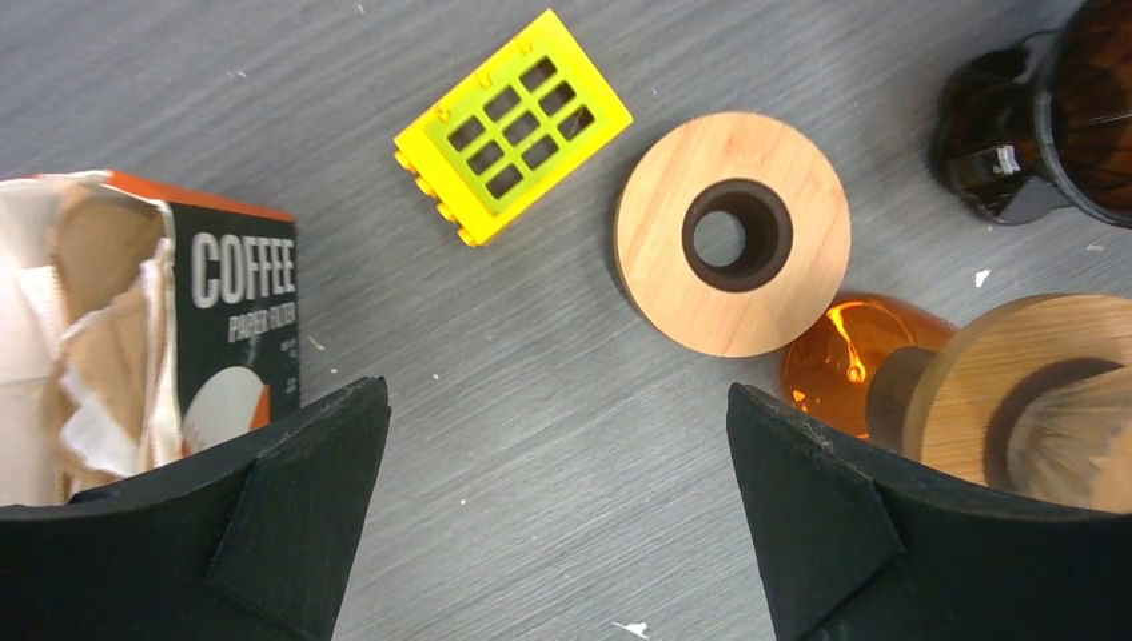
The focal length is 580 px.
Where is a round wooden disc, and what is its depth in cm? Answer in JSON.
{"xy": [737, 147], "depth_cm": 28.1}
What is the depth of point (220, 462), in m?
0.089
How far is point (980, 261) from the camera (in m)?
0.319
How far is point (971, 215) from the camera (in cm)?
31.6
